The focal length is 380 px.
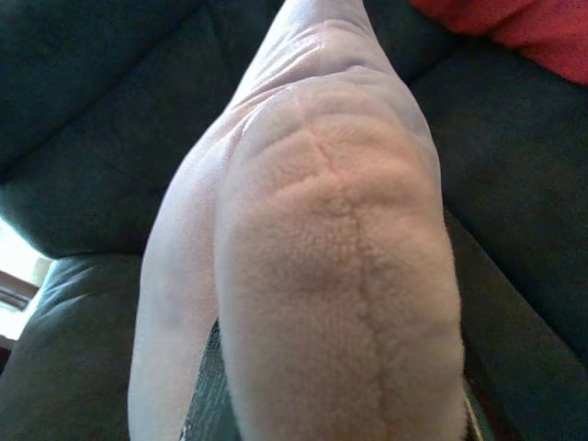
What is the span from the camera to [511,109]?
0.45m

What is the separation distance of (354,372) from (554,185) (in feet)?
1.34

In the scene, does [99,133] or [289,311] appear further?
[99,133]

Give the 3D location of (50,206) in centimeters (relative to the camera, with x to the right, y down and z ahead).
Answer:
(-45.3, -2.1, 66.5)

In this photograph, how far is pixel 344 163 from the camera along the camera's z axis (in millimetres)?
62

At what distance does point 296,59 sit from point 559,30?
1.261 ft

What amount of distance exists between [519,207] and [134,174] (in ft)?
1.93

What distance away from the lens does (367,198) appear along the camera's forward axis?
6.1 centimetres

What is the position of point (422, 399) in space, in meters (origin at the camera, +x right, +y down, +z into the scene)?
(0.021, 0.030, 0.061)

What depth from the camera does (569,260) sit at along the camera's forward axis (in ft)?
1.13

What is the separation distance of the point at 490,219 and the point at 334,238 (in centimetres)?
40.0

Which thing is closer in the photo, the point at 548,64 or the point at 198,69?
the point at 548,64

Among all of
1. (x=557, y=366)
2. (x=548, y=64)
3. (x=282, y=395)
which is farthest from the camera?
(x=548, y=64)

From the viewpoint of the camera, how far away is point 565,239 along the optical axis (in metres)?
0.35

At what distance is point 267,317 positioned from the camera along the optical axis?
0.205 ft

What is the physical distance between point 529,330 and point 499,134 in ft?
0.76

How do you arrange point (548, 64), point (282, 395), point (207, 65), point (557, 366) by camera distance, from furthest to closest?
point (207, 65) > point (548, 64) > point (557, 366) > point (282, 395)

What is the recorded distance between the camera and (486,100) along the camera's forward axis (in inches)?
19.16

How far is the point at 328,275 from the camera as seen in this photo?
2.40 inches

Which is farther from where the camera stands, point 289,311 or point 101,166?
point 101,166

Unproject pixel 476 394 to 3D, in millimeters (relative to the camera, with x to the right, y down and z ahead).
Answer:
(33, 33, 69)

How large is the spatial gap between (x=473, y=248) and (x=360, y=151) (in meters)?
0.39

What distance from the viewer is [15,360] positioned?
55.8cm
